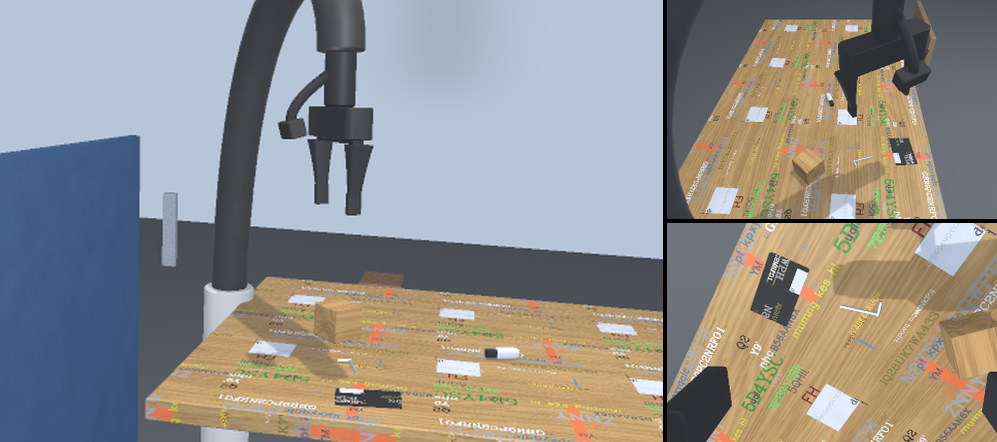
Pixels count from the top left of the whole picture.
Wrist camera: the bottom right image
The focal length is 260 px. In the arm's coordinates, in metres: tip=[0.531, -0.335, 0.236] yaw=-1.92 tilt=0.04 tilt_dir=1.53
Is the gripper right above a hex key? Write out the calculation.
Hex key: at (863, 310)
Going straight down, the gripper lands at: (862, 281)
Error right in the image ~ 0.002 m
Error up in the image ~ -0.038 m
Image right, in the arm's axes = (cos(yaw), sin(yaw)) = (cos(-1.92), sin(-1.92)) = (-0.342, -0.940)
Image up, in the arm's axes = (-sin(yaw), cos(yaw)) = (0.940, -0.342)
Move = error right * image right + error up * image up = 0.002 * (-0.342, -0.940) + (-0.038) * (0.940, -0.342) = (-0.036, 0.011) m
Goal = tip + move = (0.531, -0.335) + (-0.036, 0.011) = (0.495, -0.324) m
Length of the move = sqrt((-0.036)**2 + 0.011**2) = 0.038 m
Lined up (within 0.02 m)? 0.038 >= 0.02, so no
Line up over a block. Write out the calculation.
Block: at (974, 345)
Going straight down, the gripper lands at: (862, 281)
Error right in the image ~ 0.122 m
Error up in the image ~ -0.059 m
Image right, in the arm's axes = (cos(yaw), sin(yaw)) = (cos(-1.92), sin(-1.92)) = (-0.342, -0.940)
Image up, in the arm's axes = (-sin(yaw), cos(yaw)) = (0.940, -0.342)
Move = error right * image right + error up * image up = 0.122 * (-0.342, -0.940) + (-0.059) * (0.940, -0.342) = (-0.097, -0.095) m
Goal = tip + move = (0.531, -0.335) + (-0.097, -0.095) = (0.434, -0.430) m
Length of the move = sqrt((-0.097)**2 + (-0.095)**2) = 0.136 m
Lined up to begin with (within 0.02 m)? 0.136 >= 0.02, so no
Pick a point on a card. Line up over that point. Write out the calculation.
Card: at (779, 289)
Going straight down, the gripper lands at: (862, 281)
Error right in the image ~ -0.108 m
Error up in the image ~ -0.011 m
Image right, in the arm's axes = (cos(yaw), sin(yaw)) = (cos(-1.92), sin(-1.92)) = (-0.342, -0.940)
Image up, in the arm's axes = (-sin(yaw), cos(yaw)) = (0.940, -0.342)
Move = error right * image right + error up * image up = -0.108 * (-0.342, -0.940) + (-0.011) * (0.940, -0.342) = (0.027, 0.105) m
Goal = tip + move = (0.531, -0.335) + (0.027, 0.105) = (0.558, -0.230) m
Length of the move = sqrt(0.027**2 + 0.105**2) = 0.108 m
Lined up to begin with (within 0.02 m)? 0.108 >= 0.02, so no
